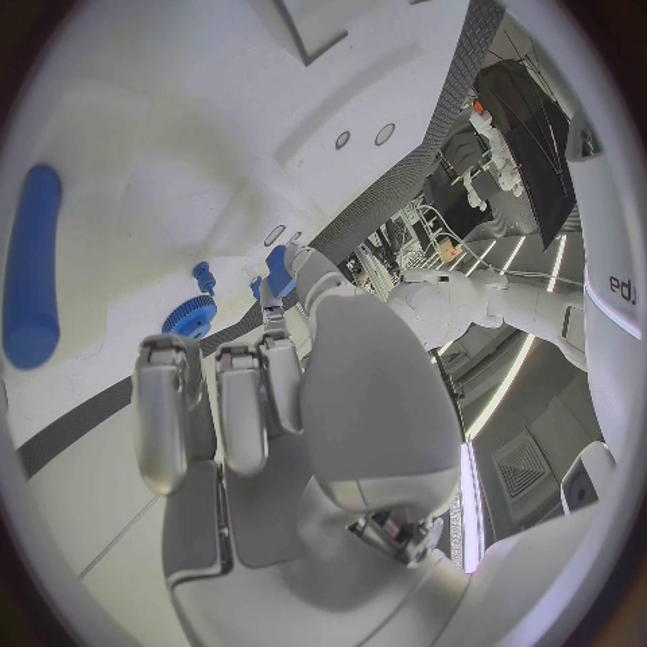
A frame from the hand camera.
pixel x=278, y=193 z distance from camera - 12.1 cm
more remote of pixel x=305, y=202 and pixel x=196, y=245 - pixel x=305, y=202
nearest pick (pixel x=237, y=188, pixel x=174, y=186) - pixel x=174, y=186
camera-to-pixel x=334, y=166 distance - 13.0 cm
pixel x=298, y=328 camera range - 148.7 cm
